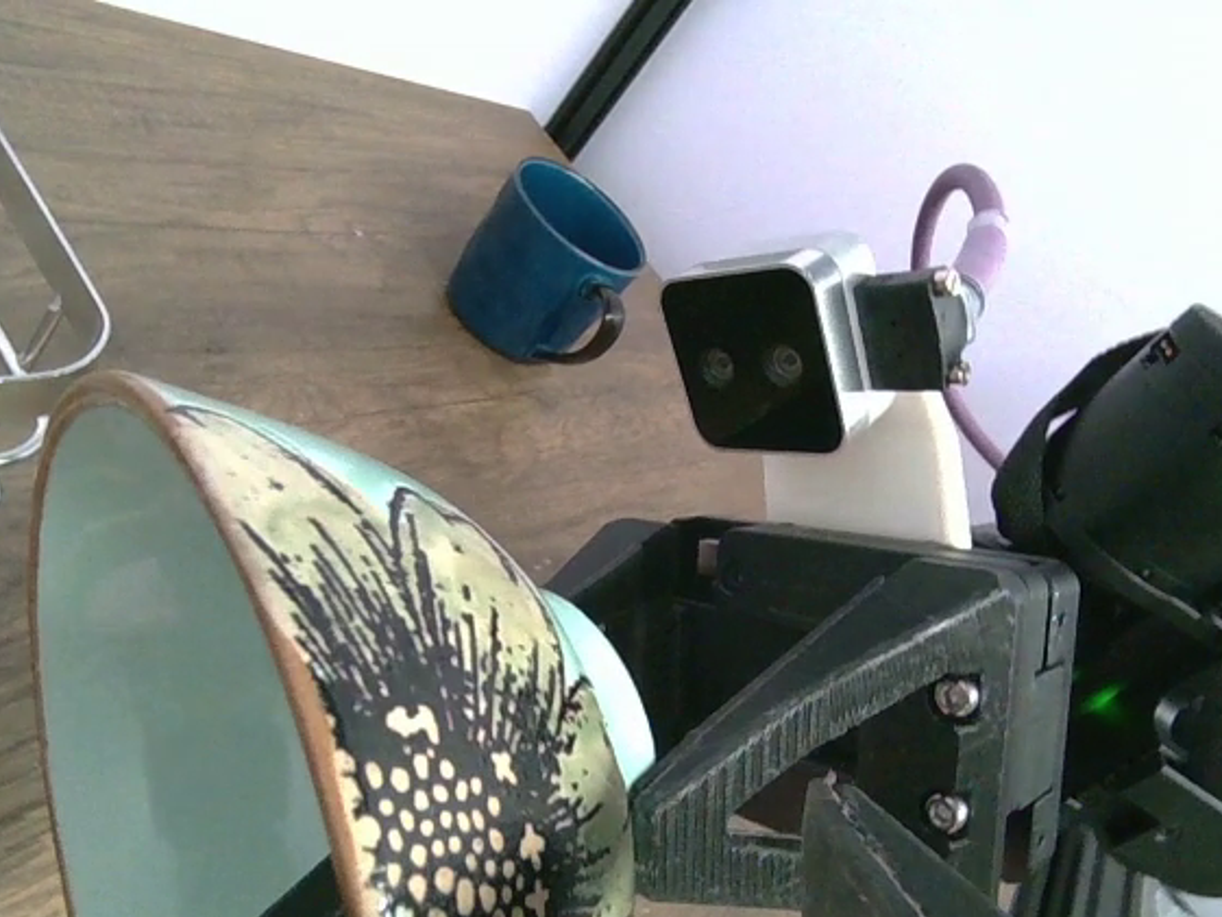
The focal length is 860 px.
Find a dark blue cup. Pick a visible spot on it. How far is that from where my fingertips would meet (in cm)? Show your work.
Where the fingertips would meet: at (628, 841), depth ≈ 9.5 cm
Dark blue cup: at (554, 251), depth ≈ 45.0 cm
Ahead = object depth − fingertip depth = 45.0 − 9.5 = 35.5 cm
Right of the fingertips ≈ -3.7 cm
Down from the fingertips ≈ -18.2 cm
Straight-line distance = √(ahead² + right² + down²) = √(35.5² + (-3.7)² + (-18.2)²) = 40.1 cm
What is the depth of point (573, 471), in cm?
48.3
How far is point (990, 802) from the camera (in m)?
0.14
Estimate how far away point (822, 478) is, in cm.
19.4
